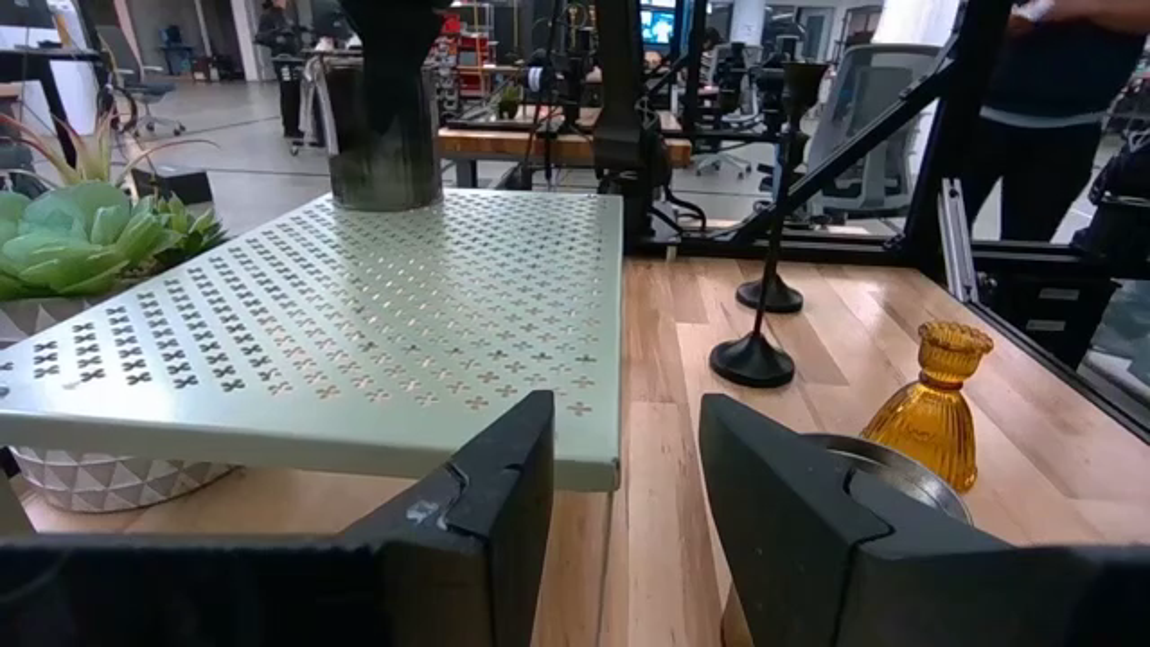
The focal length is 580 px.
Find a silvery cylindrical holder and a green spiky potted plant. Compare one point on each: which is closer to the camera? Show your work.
Silvery cylindrical holder: pixel (385, 153), depth ≈ 37.6 cm
Green spiky potted plant: pixel (85, 241), depth ≈ 28.4 cm
Compare the depths: 28.4 < 37.6
Answer: green spiky potted plant
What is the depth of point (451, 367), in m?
0.20
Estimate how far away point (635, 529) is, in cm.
32.7
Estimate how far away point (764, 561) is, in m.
0.08
